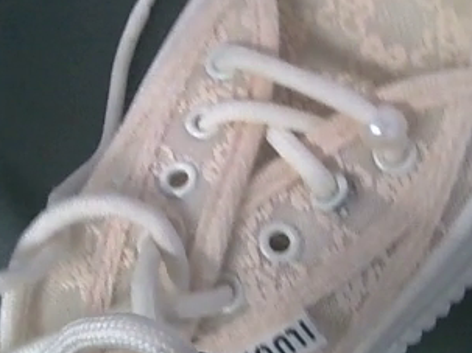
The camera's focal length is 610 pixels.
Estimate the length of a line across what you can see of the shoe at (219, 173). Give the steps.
True size ≈ 12.6 cm
Endpoints: (112, 73), (406, 347)
Size in pixels = √((406 − 112)² + (347 − 73)²) = 402 px
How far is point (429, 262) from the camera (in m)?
0.128
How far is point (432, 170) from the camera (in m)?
0.126
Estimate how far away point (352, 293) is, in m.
0.128
